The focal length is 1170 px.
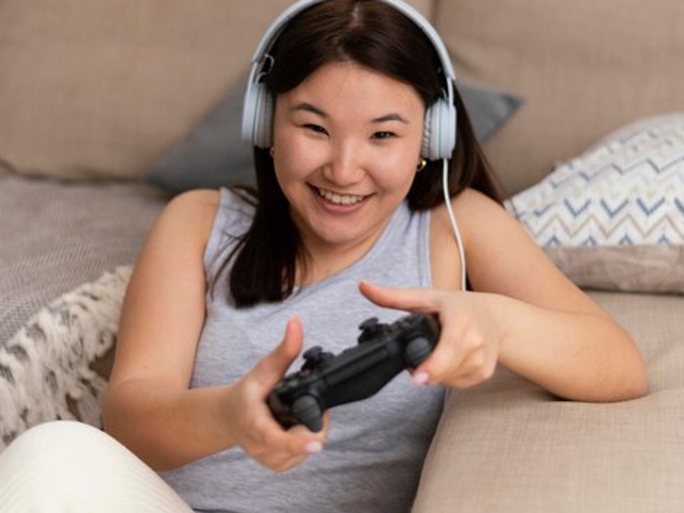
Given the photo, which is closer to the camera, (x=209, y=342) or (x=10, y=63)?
(x=209, y=342)

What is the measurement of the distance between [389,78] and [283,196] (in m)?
0.21

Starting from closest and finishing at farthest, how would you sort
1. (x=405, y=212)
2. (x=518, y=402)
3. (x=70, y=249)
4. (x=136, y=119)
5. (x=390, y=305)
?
(x=390, y=305), (x=518, y=402), (x=405, y=212), (x=70, y=249), (x=136, y=119)

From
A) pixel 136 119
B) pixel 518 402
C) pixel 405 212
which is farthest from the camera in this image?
pixel 136 119

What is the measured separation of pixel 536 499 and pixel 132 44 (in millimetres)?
1419

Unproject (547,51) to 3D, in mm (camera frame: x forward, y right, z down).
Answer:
(1860, 324, -324)

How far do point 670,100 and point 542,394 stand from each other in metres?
0.83

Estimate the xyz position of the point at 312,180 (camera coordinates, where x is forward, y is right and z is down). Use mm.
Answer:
(1162, -29, -75)

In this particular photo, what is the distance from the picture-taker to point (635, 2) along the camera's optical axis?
182 centimetres

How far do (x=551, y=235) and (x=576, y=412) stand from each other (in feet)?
1.48

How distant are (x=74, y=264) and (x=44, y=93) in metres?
0.63

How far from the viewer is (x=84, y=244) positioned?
1701 mm

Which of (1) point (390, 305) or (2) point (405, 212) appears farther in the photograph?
(2) point (405, 212)

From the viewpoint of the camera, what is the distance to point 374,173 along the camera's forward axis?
115 cm

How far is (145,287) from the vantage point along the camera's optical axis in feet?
4.01

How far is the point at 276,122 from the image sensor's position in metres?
1.19

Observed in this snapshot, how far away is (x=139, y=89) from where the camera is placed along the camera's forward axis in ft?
6.83

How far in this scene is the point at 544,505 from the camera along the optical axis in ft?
2.94

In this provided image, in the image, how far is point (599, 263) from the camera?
1.45 m

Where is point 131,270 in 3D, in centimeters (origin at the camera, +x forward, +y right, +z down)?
(159, -28, 2)

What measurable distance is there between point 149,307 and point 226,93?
2.92ft

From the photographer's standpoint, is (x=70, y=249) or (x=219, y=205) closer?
(x=219, y=205)

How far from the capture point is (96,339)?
144 cm
